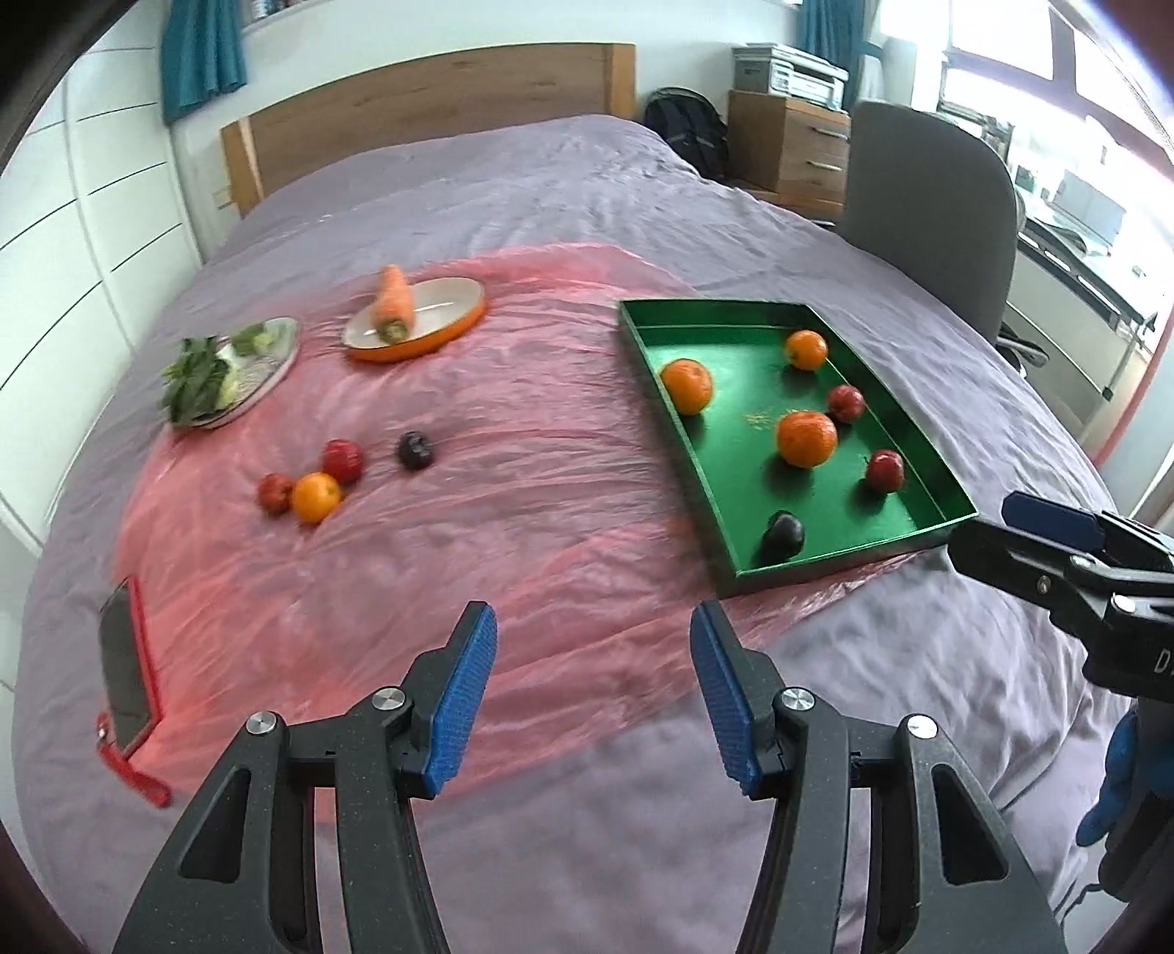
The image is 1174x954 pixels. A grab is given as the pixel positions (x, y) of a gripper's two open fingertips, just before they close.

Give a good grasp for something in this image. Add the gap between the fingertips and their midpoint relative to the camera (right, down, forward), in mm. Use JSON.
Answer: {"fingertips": [[760, 432], [838, 473]], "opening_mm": 66, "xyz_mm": [154, -32, 304]}

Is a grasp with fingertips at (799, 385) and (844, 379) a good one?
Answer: No

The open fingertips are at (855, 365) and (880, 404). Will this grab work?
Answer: No

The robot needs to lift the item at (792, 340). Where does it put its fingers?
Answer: [[777, 355], [828, 367]]

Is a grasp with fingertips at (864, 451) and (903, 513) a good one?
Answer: Yes

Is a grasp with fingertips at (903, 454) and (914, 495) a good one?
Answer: No

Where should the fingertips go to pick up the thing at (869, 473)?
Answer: [[853, 461], [905, 503]]

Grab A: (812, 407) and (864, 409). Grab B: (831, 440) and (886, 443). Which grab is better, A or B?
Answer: A

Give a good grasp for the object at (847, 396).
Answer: [[801, 398], [879, 427]]

